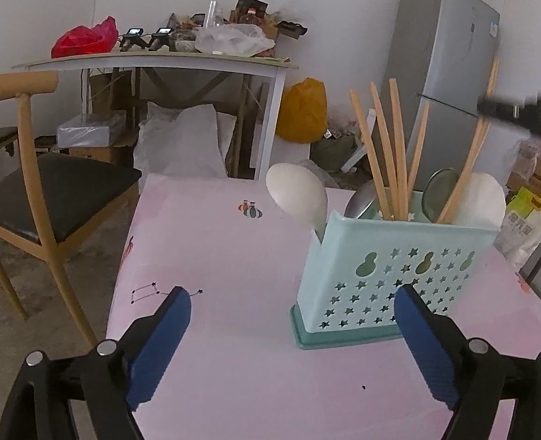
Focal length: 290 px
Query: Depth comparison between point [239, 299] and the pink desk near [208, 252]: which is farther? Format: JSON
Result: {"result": "pink desk near [208, 252]"}
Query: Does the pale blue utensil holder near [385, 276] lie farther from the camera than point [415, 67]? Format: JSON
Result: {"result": false}
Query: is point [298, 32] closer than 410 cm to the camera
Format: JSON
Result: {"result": true}
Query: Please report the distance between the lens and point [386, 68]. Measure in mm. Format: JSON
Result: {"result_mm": 1880}
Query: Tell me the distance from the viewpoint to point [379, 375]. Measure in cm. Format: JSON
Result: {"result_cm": 22.5}
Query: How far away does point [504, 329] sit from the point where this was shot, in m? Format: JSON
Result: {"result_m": 0.273}
